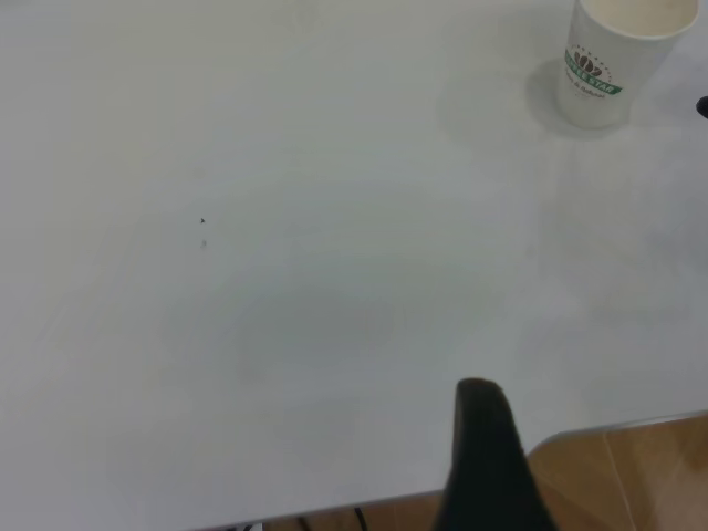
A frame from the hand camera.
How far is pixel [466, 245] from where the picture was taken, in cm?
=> Roughly 53.1 centimetres
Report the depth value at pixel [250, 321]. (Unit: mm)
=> Roughly 503 millimetres
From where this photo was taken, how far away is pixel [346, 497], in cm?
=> Roughly 44.9 centimetres
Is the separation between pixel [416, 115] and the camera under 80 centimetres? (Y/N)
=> Y
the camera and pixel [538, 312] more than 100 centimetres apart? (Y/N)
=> N
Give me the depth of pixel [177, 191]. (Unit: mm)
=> Roughly 553 millimetres
